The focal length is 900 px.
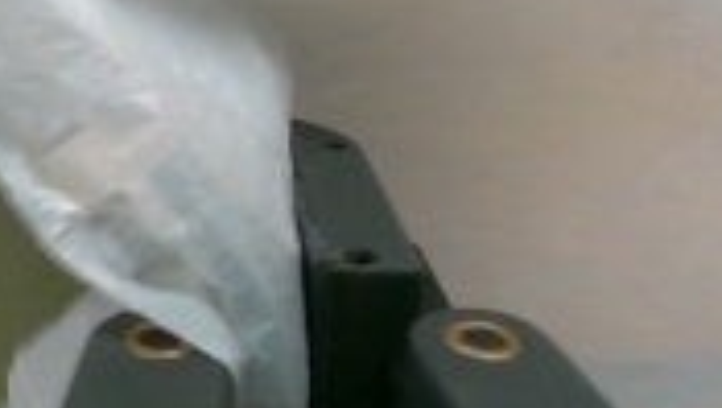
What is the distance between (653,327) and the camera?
159 millimetres

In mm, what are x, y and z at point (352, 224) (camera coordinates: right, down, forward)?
(-1, 2, 87)

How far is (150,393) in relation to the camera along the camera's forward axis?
6.4cm

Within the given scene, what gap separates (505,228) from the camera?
149 millimetres

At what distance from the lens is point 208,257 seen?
0.083 meters

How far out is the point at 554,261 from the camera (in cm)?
15.3

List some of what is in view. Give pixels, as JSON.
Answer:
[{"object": "bag", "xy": [183, 166]}]

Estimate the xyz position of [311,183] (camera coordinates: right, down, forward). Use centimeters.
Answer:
(-0.6, -0.2, 9.5)

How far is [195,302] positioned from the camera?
8.0cm

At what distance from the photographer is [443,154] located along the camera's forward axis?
0.142 m

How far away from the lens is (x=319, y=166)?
0.100m
